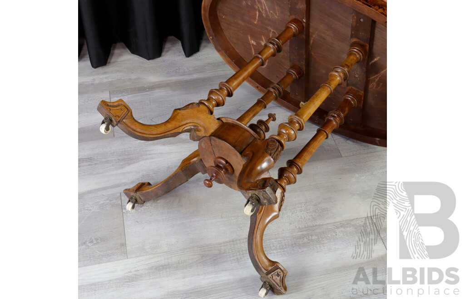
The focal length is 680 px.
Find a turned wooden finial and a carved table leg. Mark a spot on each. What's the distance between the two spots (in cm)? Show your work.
Turned wooden finial: at (218, 171), depth ~ 176.5 cm
Carved table leg: at (258, 253), depth ~ 181.2 cm
Difference in the image plane ~ 24.2 cm
Depth difference = 181.2 - 176.5 = 4.7 cm
Straight-line distance = sqrt(difference in the image plane**2 + depth difference**2) = sqrt(24.2**2 + 4.7**2) = 24.7 cm
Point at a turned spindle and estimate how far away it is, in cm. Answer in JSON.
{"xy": [320, 95], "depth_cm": 187.4}
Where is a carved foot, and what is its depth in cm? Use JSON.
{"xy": [165, 130], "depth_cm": 180.6}
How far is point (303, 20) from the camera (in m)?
2.033
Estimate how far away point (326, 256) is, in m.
1.975
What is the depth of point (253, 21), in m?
2.186
